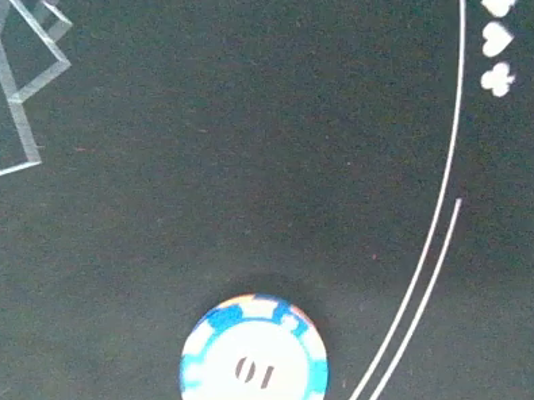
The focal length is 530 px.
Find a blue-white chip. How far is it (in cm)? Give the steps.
Pixel: (254, 366)
Edge pixels: (180, 371), (327, 371)
Size in pixels = 327 - 180 = 147 px
Real size ≈ 4.1 cm
Distance from the camera = focal length · real size / size in pixels = 530 · 4.1 / 147 = 14.8 cm
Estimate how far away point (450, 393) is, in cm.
15.9
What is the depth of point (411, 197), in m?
0.154
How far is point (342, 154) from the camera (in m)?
0.153
